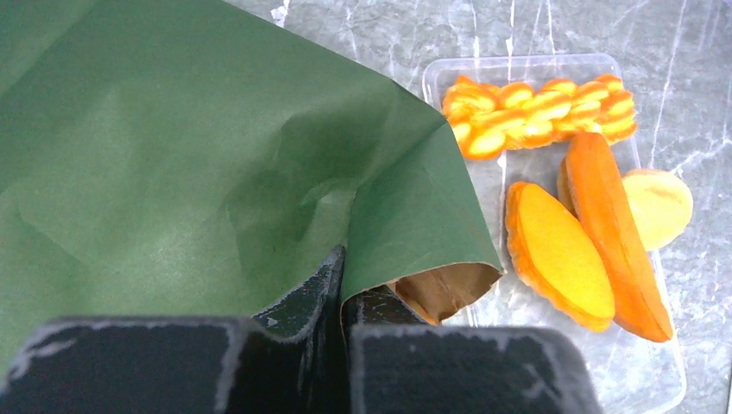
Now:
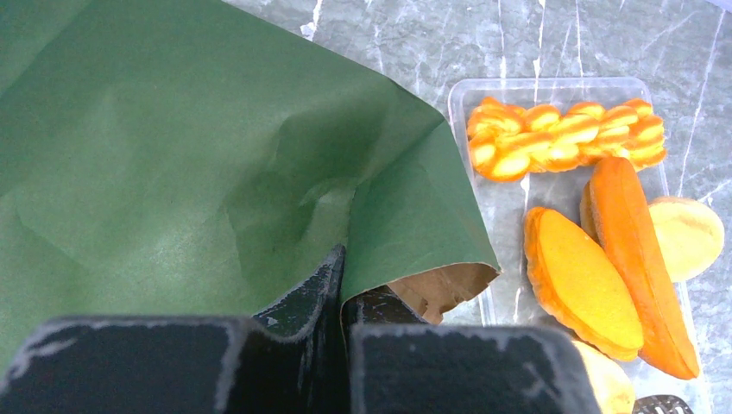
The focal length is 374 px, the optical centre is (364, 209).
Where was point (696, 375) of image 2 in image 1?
[670, 337]
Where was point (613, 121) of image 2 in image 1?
[585, 96]
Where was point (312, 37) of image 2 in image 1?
[283, 21]
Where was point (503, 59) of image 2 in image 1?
[476, 38]
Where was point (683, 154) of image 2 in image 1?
[653, 128]
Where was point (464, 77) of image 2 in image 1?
[438, 57]
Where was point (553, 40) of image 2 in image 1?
[525, 18]
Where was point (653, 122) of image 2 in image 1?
[623, 97]
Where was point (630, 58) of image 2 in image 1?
[600, 35]
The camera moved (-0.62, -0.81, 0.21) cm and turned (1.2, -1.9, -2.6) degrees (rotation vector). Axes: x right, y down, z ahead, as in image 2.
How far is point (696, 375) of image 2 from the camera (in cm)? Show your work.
Match in image 1: (670, 337)
Lens distortion: small
Without the rotation = (670, 337) rotated by (-1.2, 1.9, 2.6) degrees = (687, 364)
Disparity in y = 364 − 375 = -11 px
Pixels from centre = 364 − 209 = 155 px
Depth = (focal length × move down − pixels from centre × move ahead) / disparity = (374 × (-0.81) − 155 × 0.21) / (-11) = (-302.94 − 32.55) / (-11) = -335.49 / (-11) = 30.5 cm
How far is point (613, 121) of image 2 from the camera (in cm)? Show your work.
Match in image 1: (585, 96)
Lens distortion: small
Without the rotation = (585, 96) rotated by (-1.2, 1.9, 2.6) degrees = (606, 113)
Disparity in y = 113 − 121 = -8 px, too small to triangulate
Depth ≈ 35.4 cm
